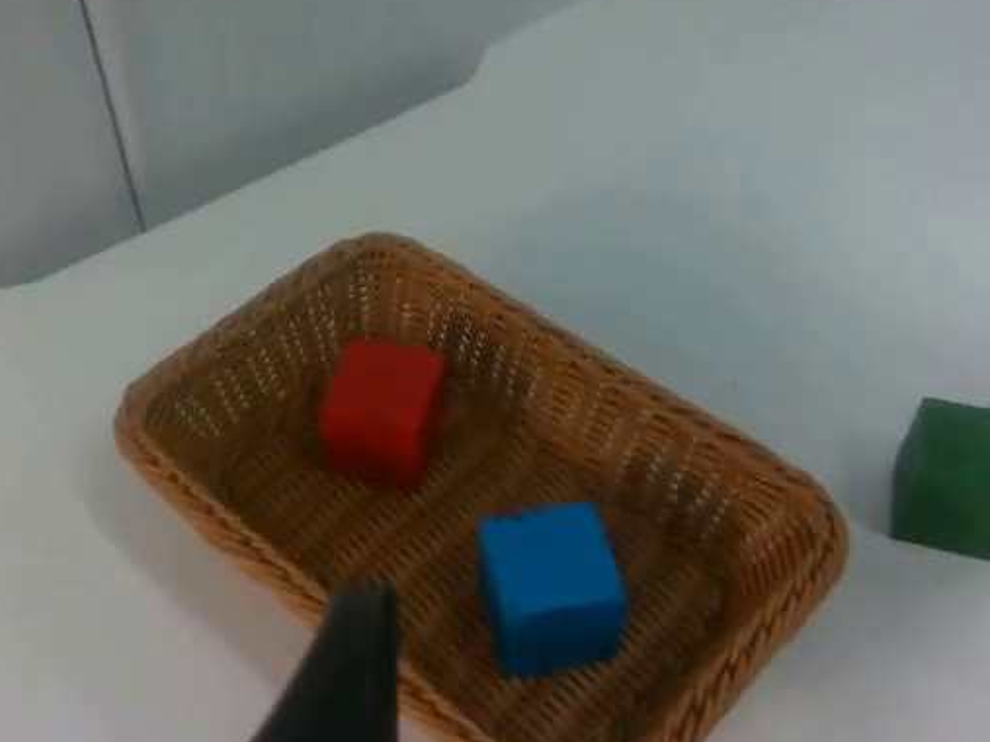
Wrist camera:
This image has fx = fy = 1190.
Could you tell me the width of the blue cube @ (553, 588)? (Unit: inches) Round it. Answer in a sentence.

The span of the blue cube @ (553, 588) from edge to edge is 2 inches.

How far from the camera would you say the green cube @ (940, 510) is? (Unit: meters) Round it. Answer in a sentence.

From where the picture was taken, the green cube @ (940, 510) is about 0.54 meters away.

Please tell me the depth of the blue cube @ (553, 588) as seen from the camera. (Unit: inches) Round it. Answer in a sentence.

The blue cube @ (553, 588) has a depth from the camera of 19 inches.

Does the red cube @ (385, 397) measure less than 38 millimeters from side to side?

no

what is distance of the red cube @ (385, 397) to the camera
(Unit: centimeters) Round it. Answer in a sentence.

The estimated depth of the red cube @ (385, 397) from the camera is 56 centimeters.

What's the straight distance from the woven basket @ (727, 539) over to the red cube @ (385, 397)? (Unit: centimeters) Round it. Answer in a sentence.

As the crow flies, the woven basket @ (727, 539) to the red cube @ (385, 397) is 17 centimeters.

